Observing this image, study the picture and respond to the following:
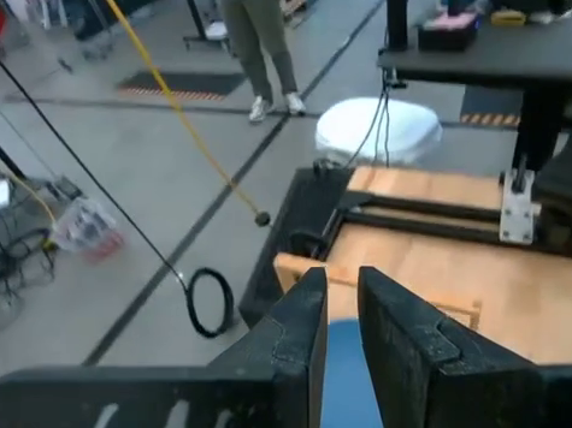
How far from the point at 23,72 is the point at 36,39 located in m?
0.994

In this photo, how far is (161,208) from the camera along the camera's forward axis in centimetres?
232.8

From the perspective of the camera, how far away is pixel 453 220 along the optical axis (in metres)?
0.689

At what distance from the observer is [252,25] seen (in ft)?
7.949

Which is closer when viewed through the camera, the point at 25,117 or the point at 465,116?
the point at 465,116

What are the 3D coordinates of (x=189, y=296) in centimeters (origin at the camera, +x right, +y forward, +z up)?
(-35.0, 145.4, -30.3)

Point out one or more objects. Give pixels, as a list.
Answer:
- person [263, 52]

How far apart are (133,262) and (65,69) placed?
3.495 metres

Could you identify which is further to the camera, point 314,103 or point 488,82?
point 314,103

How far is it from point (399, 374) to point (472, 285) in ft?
1.958

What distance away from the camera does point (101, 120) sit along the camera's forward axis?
10.996 feet

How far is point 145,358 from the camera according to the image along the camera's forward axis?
63.81 inches

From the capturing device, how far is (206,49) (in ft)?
13.341

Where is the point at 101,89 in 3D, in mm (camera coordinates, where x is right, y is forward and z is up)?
(-1758, 3861, 1195)

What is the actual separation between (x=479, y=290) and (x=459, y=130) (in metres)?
1.898

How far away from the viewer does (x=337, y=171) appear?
1.266 m

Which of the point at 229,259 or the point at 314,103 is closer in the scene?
the point at 229,259

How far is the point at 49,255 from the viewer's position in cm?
224.3
